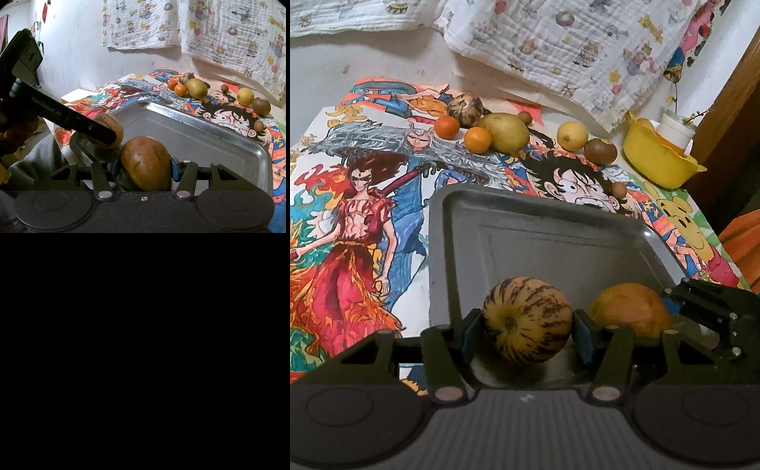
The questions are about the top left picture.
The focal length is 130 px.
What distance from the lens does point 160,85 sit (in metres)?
0.42

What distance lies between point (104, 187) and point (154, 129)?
0.19 m

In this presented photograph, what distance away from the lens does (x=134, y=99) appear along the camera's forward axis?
1.093 feet

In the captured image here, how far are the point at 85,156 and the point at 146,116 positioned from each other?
152mm

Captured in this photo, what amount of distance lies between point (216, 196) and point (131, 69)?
740mm

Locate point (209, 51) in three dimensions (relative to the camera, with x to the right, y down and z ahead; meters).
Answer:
(0.229, -0.257, 0.383)

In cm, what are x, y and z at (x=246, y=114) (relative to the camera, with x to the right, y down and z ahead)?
(26.8, -2.4, 27.6)

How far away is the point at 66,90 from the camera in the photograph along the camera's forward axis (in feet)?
4.86

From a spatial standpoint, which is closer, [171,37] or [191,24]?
[191,24]

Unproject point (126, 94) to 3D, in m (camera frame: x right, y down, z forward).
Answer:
(-0.048, -0.077, 0.350)

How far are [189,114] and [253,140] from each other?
0.460 feet

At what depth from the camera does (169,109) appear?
0.28 meters

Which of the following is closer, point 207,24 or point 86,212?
point 86,212

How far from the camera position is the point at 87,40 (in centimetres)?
80.7

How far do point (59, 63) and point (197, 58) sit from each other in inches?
64.08

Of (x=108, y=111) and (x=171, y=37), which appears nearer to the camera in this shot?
(x=108, y=111)

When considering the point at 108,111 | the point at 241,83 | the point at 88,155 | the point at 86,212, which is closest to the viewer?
the point at 86,212

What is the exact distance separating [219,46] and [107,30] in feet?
2.06

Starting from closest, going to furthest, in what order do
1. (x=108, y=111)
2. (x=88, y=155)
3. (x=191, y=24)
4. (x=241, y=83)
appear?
1. (x=88, y=155)
2. (x=108, y=111)
3. (x=191, y=24)
4. (x=241, y=83)

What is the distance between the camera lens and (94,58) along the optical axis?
85.8 cm

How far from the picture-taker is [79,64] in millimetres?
1021

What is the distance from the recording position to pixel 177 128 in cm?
24.3

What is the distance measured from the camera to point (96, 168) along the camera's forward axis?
81mm
